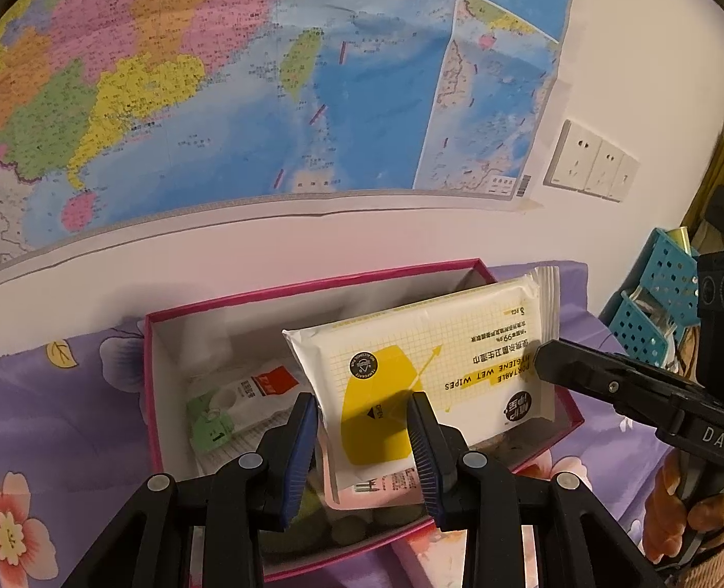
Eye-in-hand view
does point (234, 414) sit further than 100 millimetres away from the lens
1) Yes
2) No
1

Estimate the true distance between point (315, 170) and point (234, 414).
1) 190 millimetres
2) 89 millimetres
3) 61 millimetres
4) 130 millimetres
1

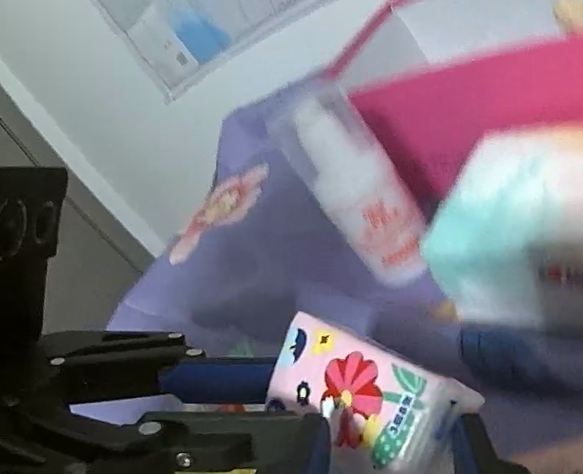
does point (548, 124) sit further than 300 millimetres away from the lens
1) No
2) Yes
1

Estimate the true distance between point (548, 124) and point (230, 463).
1) 207 millimetres
2) 321 millimetres
1

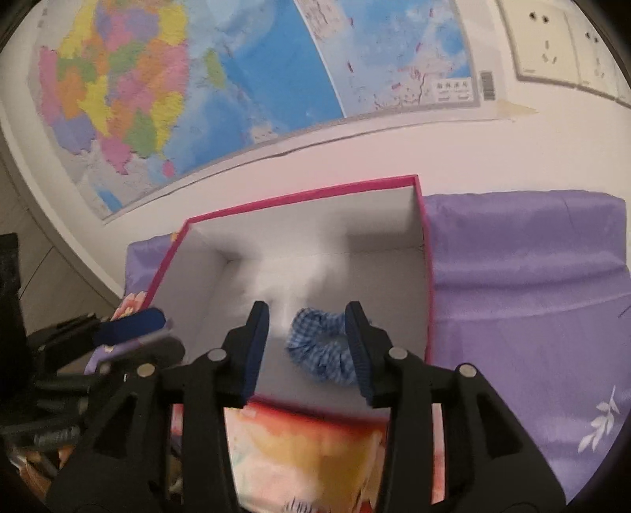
does point (384, 75) sit further than 100 millimetres away from the lens
1) No
2) Yes
2

Estimate the true distance between point (154, 268) and point (384, 75).
1) 567 millimetres
2) 298 millimetres
3) 2064 millimetres
4) 1082 millimetres
1

